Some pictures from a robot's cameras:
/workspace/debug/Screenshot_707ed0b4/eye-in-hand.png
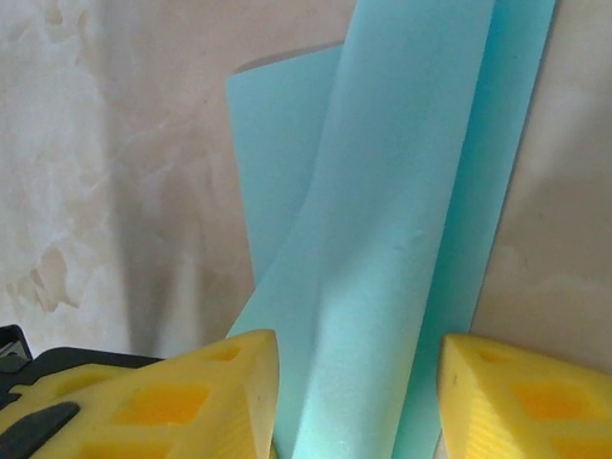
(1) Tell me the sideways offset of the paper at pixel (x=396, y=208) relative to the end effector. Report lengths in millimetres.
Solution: Right by 6 millimeters
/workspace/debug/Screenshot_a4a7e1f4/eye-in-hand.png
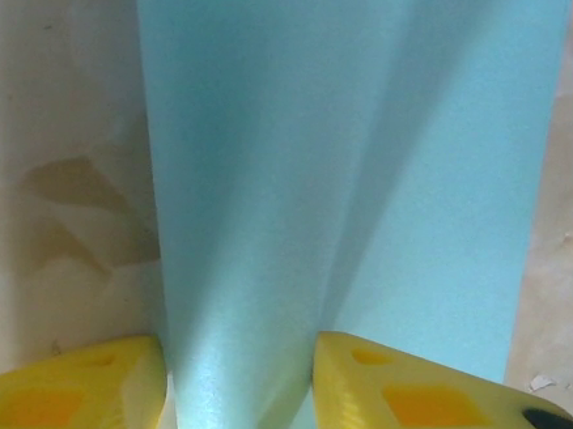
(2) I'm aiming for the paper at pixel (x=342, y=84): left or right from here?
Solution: Right
